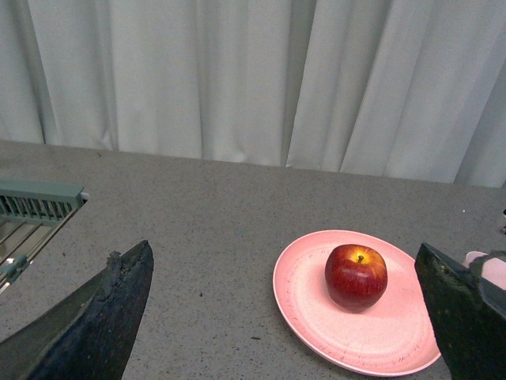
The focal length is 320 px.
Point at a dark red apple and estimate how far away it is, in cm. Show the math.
Position in the image: (356, 276)
Edges: (356, 245), (356, 310)
Size in pixels = 310 - 245 = 65 px
Actual size: about 8.1 cm
Distance from the camera = focal length * actual size / size in pixels = 320 * 8.1 / 65 = 39.9 cm
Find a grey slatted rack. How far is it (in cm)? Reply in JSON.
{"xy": [31, 209], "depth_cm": 61.6}
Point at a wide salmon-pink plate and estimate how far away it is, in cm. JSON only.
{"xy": [300, 297], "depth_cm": 42.5}
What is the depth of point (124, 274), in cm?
8.0
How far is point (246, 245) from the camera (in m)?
0.515
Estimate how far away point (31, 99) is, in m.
0.725
